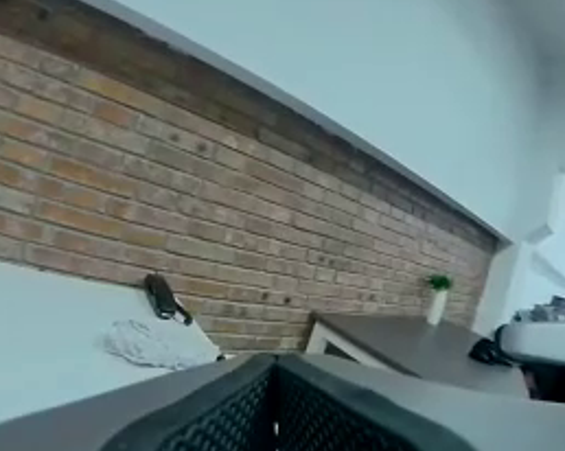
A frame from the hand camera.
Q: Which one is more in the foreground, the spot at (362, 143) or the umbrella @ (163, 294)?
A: the umbrella @ (163, 294)
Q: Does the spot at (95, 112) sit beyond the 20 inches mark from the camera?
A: yes
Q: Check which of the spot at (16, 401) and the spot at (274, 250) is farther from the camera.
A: the spot at (274, 250)
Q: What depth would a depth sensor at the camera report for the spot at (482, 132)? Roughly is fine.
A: 67 inches
